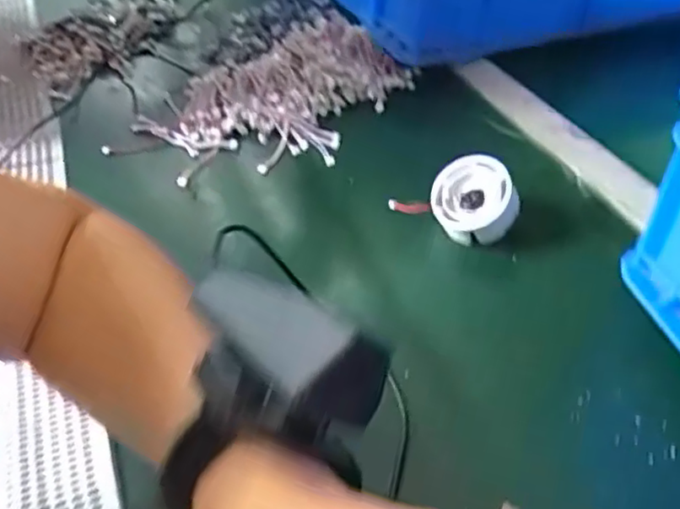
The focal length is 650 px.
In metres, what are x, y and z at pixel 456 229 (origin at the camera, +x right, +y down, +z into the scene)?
(0.078, -0.017, 0.438)

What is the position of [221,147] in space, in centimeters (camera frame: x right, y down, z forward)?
(-10.0, -9.0, 54.8)

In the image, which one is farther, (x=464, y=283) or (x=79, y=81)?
(x=79, y=81)

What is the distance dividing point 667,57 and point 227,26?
1.493ft

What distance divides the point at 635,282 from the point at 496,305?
8.4 cm

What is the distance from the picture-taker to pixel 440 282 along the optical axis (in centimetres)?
43.7

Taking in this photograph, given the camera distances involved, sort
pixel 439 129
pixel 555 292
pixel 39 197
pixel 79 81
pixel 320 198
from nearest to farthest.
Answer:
pixel 39 197 → pixel 555 292 → pixel 320 198 → pixel 439 129 → pixel 79 81

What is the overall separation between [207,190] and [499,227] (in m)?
0.229

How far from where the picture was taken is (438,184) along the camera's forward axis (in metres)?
0.456

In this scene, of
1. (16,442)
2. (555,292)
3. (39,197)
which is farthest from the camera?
(555,292)

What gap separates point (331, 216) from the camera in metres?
0.484

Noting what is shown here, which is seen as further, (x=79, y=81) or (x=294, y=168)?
(x=79, y=81)

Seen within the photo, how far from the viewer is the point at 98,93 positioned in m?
0.626

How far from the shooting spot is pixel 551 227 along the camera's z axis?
444mm

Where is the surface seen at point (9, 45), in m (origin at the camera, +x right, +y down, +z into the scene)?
(-0.327, -0.208, 0.647)

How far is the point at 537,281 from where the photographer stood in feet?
1.391

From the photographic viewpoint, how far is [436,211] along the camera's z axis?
44.7 cm

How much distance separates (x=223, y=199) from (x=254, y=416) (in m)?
0.338

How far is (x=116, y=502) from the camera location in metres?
0.324

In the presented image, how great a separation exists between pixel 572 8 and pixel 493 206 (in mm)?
408

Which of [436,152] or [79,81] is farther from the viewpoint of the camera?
[79,81]

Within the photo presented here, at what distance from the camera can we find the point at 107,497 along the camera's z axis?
32.6cm

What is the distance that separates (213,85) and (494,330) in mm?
354
